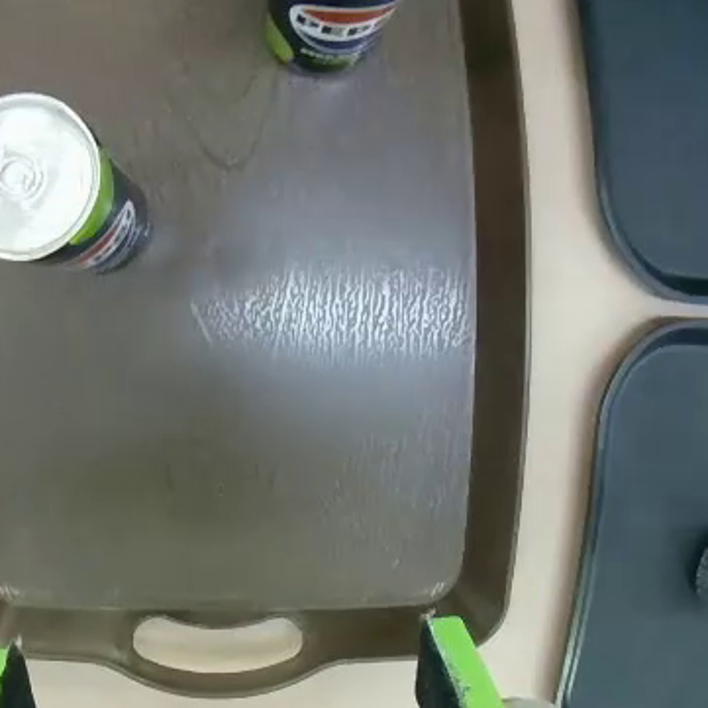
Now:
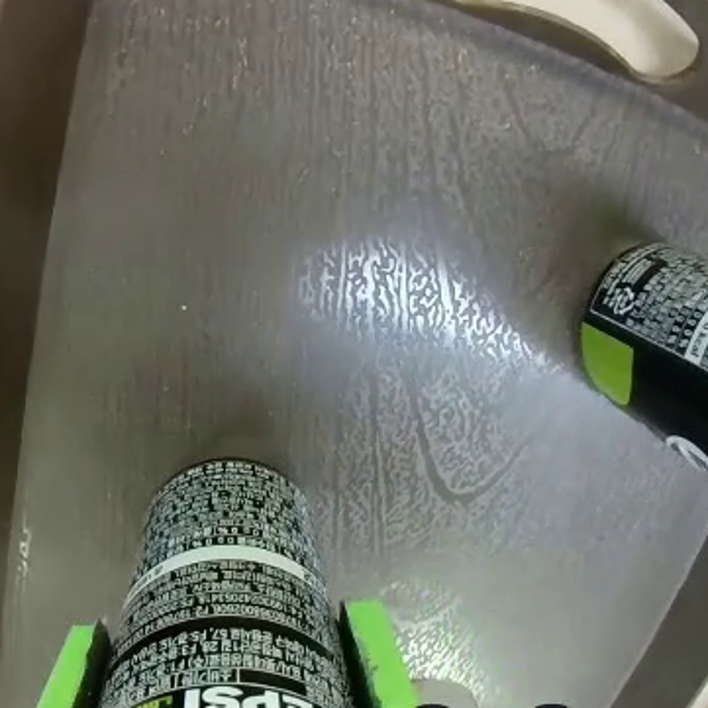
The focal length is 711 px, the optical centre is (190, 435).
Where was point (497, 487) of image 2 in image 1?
[262, 156]
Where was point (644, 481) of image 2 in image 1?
[382, 130]
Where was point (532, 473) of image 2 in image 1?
[285, 141]
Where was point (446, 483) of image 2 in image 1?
[224, 161]
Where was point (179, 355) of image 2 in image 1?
hidden
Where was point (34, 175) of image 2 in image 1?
out of view
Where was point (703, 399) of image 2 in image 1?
out of view
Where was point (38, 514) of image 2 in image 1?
out of view
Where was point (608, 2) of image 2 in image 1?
out of view
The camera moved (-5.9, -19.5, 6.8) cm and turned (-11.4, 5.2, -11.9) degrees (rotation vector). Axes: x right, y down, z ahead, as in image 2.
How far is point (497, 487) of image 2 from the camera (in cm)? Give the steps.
Match in image 1: (262, 156)
Lens distortion: too large to triangulate
Depth by eye ≈ 21.2 cm
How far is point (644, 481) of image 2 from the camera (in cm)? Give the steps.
Match in image 1: (382, 130)
Lens distortion: too large to triangulate
Depth by eye ≈ 20.9 cm
